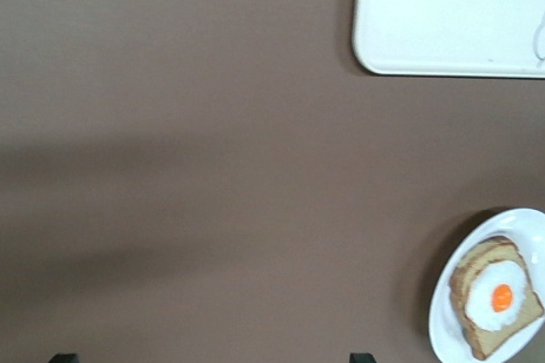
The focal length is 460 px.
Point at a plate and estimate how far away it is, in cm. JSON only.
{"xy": [530, 228], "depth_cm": 55.9}
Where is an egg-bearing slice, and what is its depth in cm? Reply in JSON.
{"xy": [496, 295], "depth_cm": 55.1}
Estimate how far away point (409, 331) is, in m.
0.562
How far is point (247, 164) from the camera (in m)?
0.415
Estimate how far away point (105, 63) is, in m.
0.347
